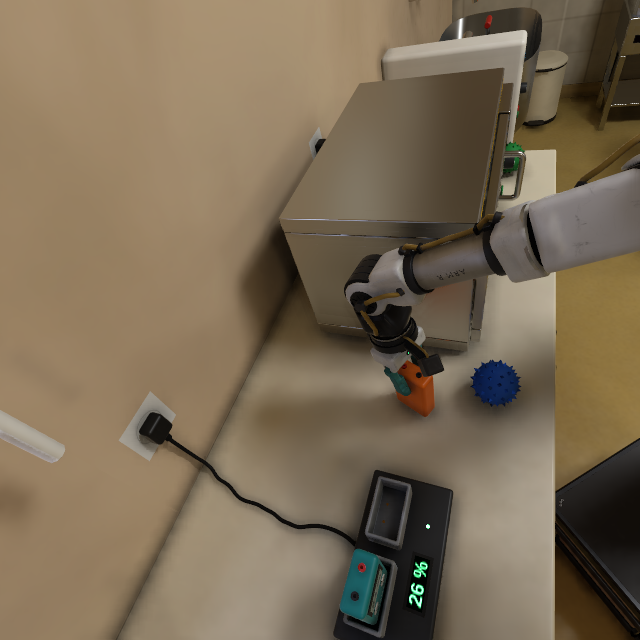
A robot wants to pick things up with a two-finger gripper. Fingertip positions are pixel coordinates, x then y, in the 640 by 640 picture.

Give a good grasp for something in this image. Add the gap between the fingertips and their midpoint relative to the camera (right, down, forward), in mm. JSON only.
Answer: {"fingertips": [[466, 376], [526, 389]], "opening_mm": 89, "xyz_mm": [285, 102, 651]}

